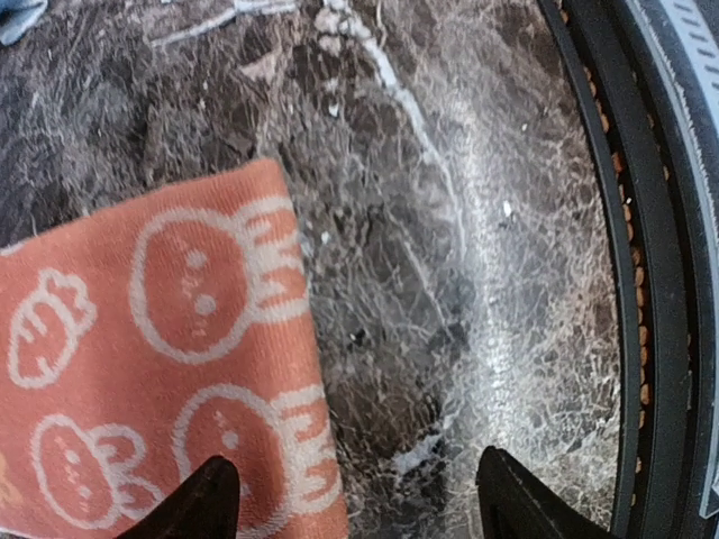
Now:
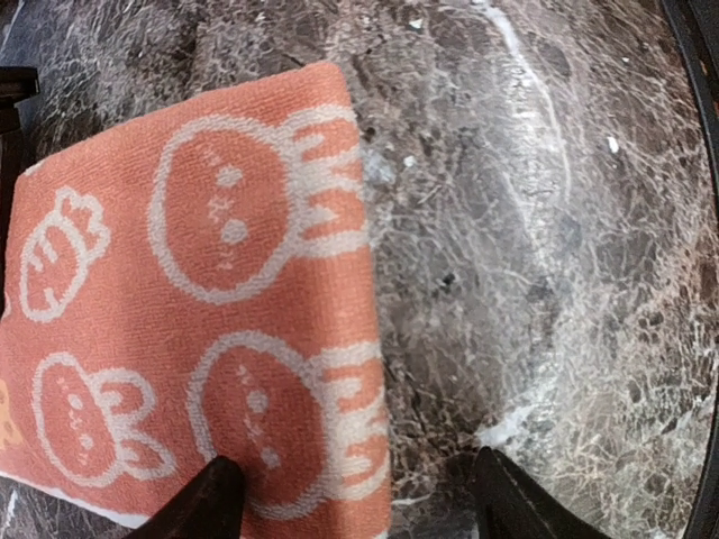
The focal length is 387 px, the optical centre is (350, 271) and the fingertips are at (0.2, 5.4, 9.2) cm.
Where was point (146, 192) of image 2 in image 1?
[126, 273]
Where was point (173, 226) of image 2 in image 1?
[153, 301]
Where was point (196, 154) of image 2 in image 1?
[166, 241]
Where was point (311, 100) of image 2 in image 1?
[258, 193]
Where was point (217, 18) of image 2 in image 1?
[165, 102]
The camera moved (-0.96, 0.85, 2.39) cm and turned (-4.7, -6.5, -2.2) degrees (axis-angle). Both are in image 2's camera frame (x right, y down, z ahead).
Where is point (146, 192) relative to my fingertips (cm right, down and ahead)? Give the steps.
Match in image 1: (126, 273)
Lens distortion: too large to triangulate
Estimated depth ~ 9.1 cm
Right of the camera ~ -5.4 cm
Down from the camera ~ -2.1 cm
Offset = (right, down, depth) - fingertips = (-5.4, -2.1, 9.1) - (0.2, 5.4, 9.2) = (-5.6, -7.5, -0.1) cm
If I closed now, would that point be between the fingertips? no
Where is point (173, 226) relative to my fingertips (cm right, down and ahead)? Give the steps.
Match in image 1: (153, 301)
Lens distortion: too large to triangulate
Estimated depth ~ 9.0 cm
Right of the camera ~ -4.4 cm
Down from the camera ~ -1.1 cm
Offset = (right, down, depth) - fingertips = (-4.4, -1.1, 9.0) - (0.2, 5.4, 9.2) = (-4.6, -6.5, -0.2) cm
If I closed now, would that point be between the fingertips? no
